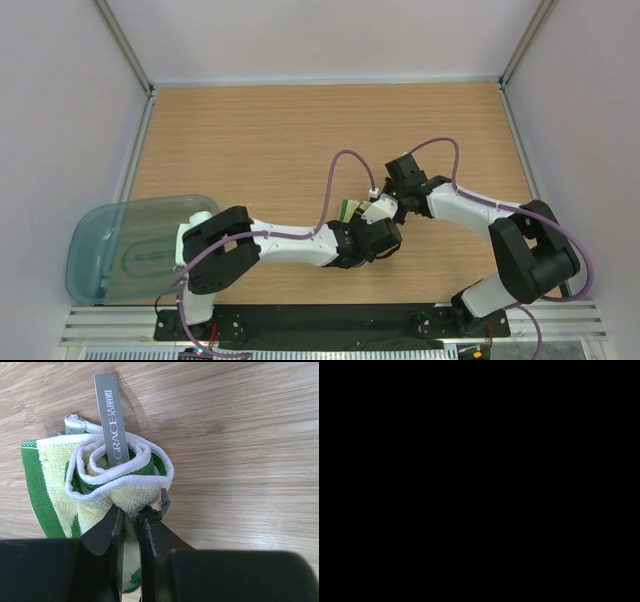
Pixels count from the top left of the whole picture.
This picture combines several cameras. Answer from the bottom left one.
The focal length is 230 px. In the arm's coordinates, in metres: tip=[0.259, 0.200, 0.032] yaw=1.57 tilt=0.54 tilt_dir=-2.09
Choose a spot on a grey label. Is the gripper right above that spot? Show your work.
Grey label: pixel (110, 416)
Going straight down, the gripper lands at: (145, 489)
Gap right in the picture: about -0.017 m
Gap up in the picture: about 0.056 m
Picture right, in the arm's axes = (cos(yaw), sin(yaw)) = (cos(1.57), sin(1.57)) = (0.001, 1.000)
Picture up, in the arm's axes = (-sin(yaw), cos(yaw)) = (-1.000, 0.001)
Move = gap right * picture right + gap up * picture up = -0.017 * (0.001, 1.000) + 0.056 * (-1.000, 0.001) = (-0.056, -0.017) m
Goal = tip + move = (0.259, 0.200) + (-0.056, -0.017) = (0.203, 0.183) m
Length of the move = sqrt((-0.056)^2 + (-0.017)^2) = 0.059 m
Lined up (within 0.02 m)? 0.059 >= 0.02, so no
